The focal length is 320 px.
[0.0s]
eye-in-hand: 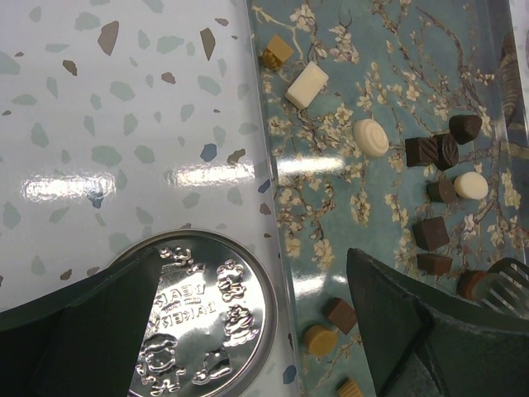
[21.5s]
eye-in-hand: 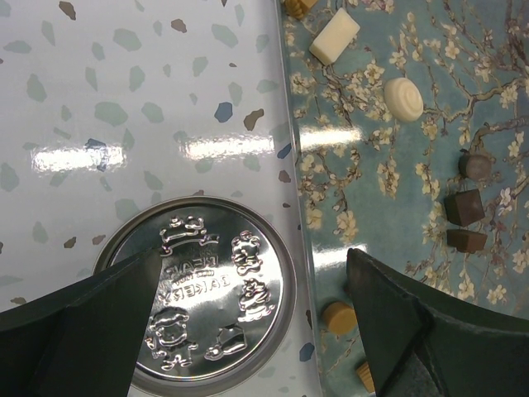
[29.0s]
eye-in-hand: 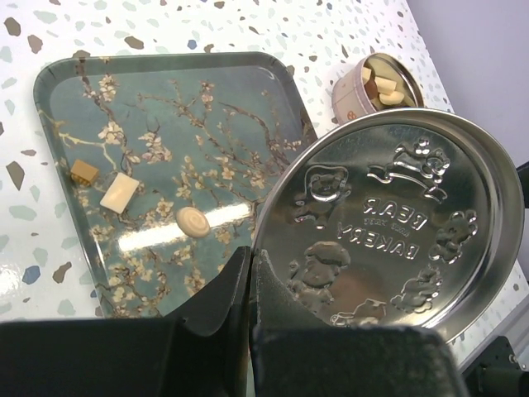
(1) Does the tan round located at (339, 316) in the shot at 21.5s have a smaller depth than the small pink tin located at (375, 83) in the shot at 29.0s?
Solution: yes
